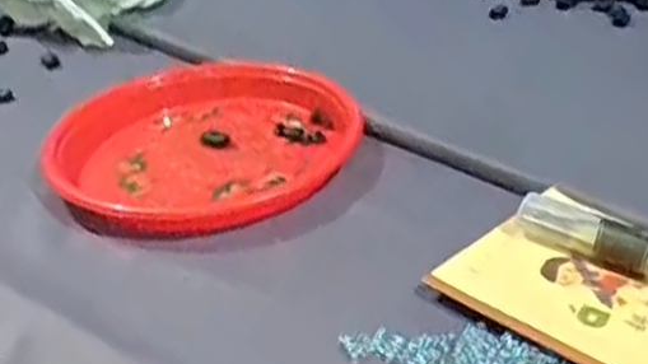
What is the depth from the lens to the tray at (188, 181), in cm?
71.4
